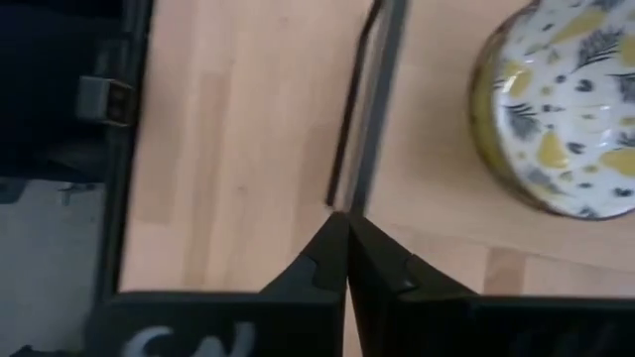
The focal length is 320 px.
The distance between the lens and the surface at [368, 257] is 78 millimetres.
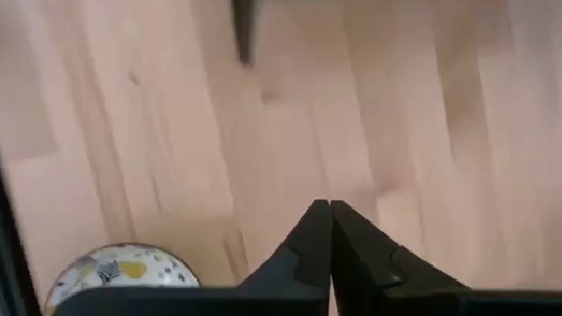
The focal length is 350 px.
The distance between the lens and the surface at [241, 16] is 359 millimetres.
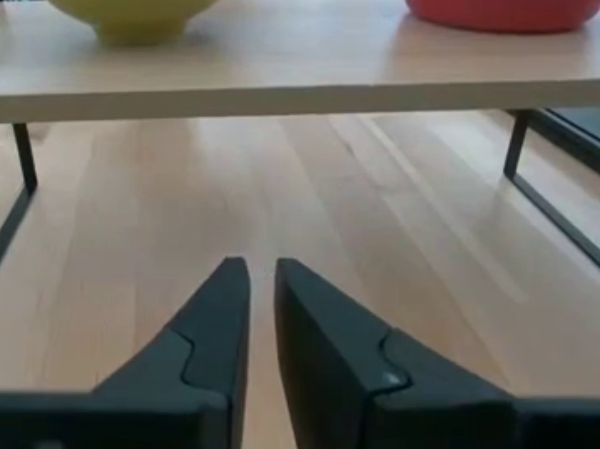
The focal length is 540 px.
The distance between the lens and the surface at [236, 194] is 425 millimetres.
